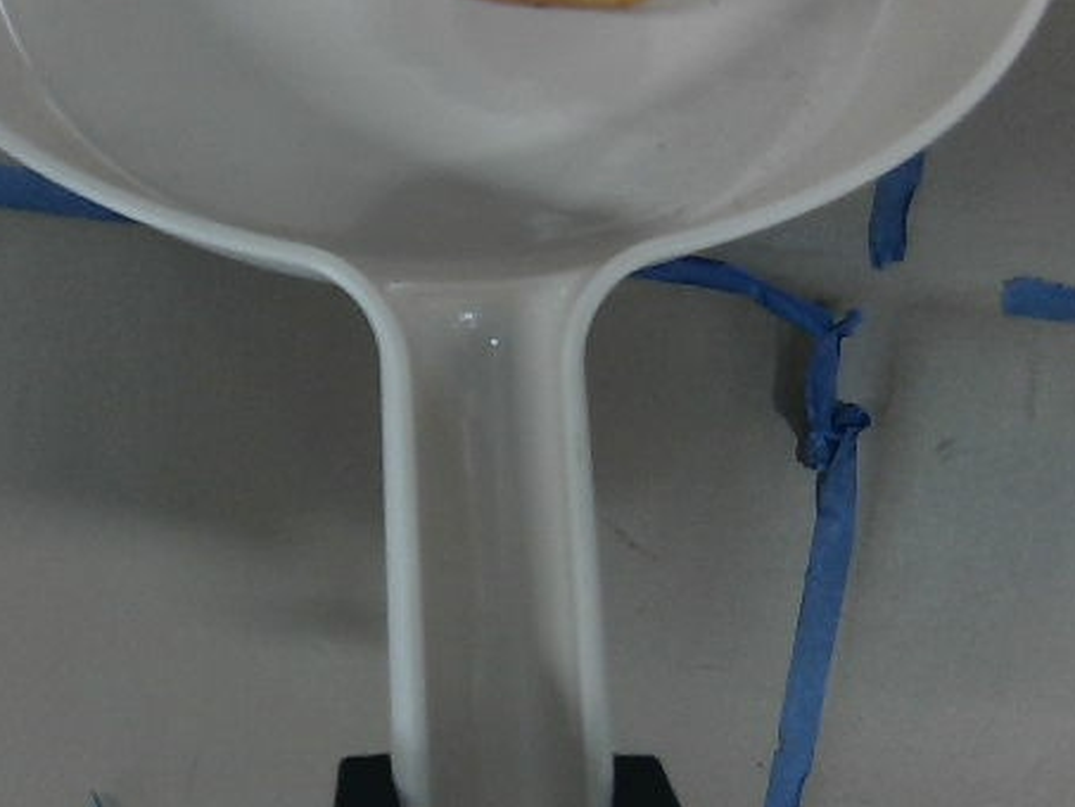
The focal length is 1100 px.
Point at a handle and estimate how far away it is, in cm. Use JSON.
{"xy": [497, 651], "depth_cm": 15.7}
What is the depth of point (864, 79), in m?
0.209
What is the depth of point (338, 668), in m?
0.275
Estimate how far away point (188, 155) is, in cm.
21.6
